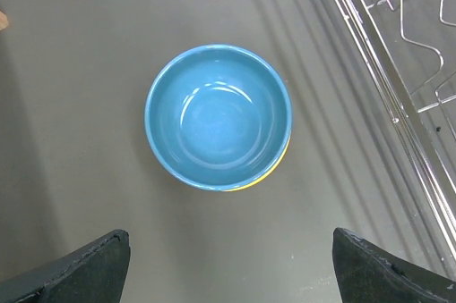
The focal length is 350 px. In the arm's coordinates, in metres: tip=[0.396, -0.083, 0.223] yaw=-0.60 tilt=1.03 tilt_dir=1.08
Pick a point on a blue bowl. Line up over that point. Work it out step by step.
Blue bowl: pixel (219, 109)
Going straight down, the gripper lands at: (268, 242)
Error right in the picture: about -0.037 m
Error up in the picture: about 0.119 m
Picture right, in the arm's axes = (cos(yaw), sin(yaw)) = (cos(-0.60), sin(-0.60)) = (0.825, -0.565)
Picture up, in the arm's axes = (-sin(yaw), cos(yaw)) = (0.565, 0.825)
Move = error right * picture right + error up * picture up = -0.037 * (0.825, -0.565) + 0.119 * (0.565, 0.825) = (0.037, 0.119) m
Target = tip + move = (0.396, -0.083) + (0.037, 0.119) = (0.433, 0.036) m
Length of the move = sqrt(0.037^2 + 0.119^2) = 0.125 m
Already lined up (within 0.02 m)? 0.125 >= 0.02, so no
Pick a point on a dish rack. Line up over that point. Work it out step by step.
Dish rack: pixel (430, 36)
Going straight down, the gripper lands at: (268, 242)
Error right in the picture: about 0.160 m
Error up in the picture: about 0.194 m
Picture right, in the arm's axes = (cos(yaw), sin(yaw)) = (cos(-0.60), sin(-0.60)) = (0.825, -0.565)
Picture up, in the arm's axes = (-sin(yaw), cos(yaw)) = (0.565, 0.825)
Move = error right * picture right + error up * picture up = 0.160 * (0.825, -0.565) + 0.194 * (0.565, 0.825) = (0.242, 0.070) m
Target = tip + move = (0.396, -0.083) + (0.242, 0.070) = (0.638, -0.013) m
Length of the move = sqrt(0.242^2 + 0.070^2) = 0.252 m
Already lined up (within 0.02 m)? 0.252 >= 0.02, so no
